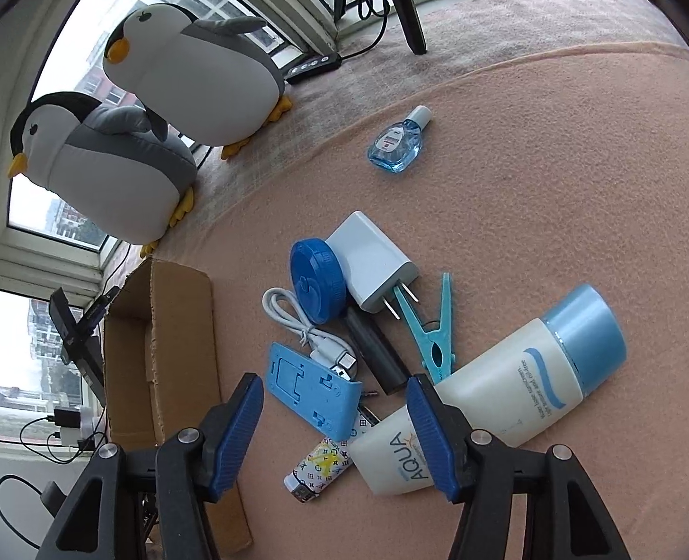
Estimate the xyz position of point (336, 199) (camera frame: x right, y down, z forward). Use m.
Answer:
(-0.005, -0.057, 0.201)

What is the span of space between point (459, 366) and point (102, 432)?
0.651m

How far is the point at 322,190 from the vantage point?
0.210m

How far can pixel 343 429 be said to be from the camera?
0.458 ft

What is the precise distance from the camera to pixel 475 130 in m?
0.159

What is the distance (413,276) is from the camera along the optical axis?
0.510 ft

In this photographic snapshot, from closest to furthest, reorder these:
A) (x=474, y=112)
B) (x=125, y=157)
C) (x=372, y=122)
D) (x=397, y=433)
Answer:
(x=397, y=433) < (x=474, y=112) < (x=372, y=122) < (x=125, y=157)

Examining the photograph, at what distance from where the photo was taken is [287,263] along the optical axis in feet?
0.690

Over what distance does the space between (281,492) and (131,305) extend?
10.15 inches

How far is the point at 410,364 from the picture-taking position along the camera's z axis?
0.148 meters

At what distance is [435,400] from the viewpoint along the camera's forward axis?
90mm

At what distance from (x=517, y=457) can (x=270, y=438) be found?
0.170 metres

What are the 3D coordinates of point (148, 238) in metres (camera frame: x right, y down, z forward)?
(-0.269, -0.063, 0.336)

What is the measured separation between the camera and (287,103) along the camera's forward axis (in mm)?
264

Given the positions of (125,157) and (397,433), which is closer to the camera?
(397,433)

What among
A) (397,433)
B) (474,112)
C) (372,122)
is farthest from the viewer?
(372,122)

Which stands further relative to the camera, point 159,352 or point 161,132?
point 161,132

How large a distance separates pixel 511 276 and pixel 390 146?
0.343 ft

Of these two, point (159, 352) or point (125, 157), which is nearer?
point (159, 352)

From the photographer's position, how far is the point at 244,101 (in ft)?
0.781

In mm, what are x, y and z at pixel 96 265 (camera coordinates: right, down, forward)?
(-601, -51, 522)

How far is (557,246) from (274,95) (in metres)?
0.280

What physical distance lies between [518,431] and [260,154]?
0.304 meters
